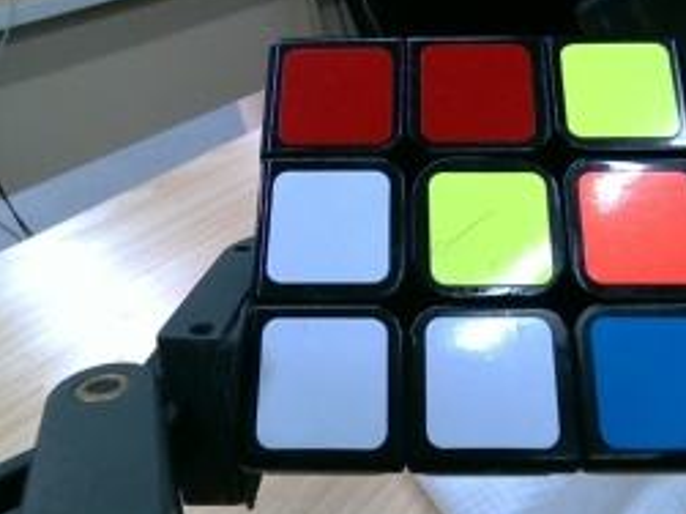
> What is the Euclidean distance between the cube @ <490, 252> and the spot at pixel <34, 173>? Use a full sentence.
A straight line from the cube @ <490, 252> to the spot at pixel <34, 173> would be 163.3 cm long.
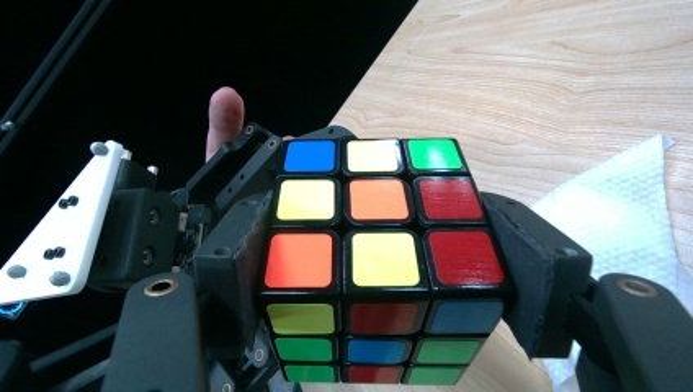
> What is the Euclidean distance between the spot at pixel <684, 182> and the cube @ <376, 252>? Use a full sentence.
A straight line from the spot at pixel <684, 182> to the cube @ <376, 252> would be 18.9 cm long.
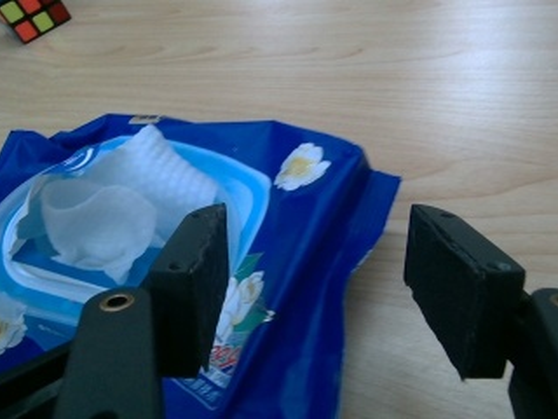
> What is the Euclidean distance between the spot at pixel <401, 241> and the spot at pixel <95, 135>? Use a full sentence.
A straight line from the spot at pixel <401, 241> to the spot at pixel <95, 135> would be 16.6 cm long.
